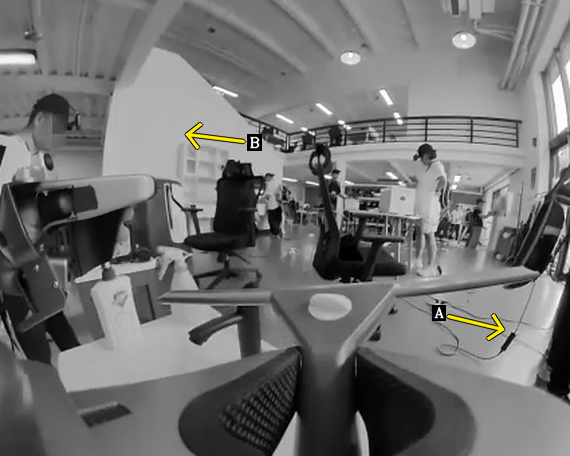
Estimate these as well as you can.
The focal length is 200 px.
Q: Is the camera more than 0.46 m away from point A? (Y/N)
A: Y
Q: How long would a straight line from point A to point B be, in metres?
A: 5.39 m
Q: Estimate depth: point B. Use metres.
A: 3.85 m
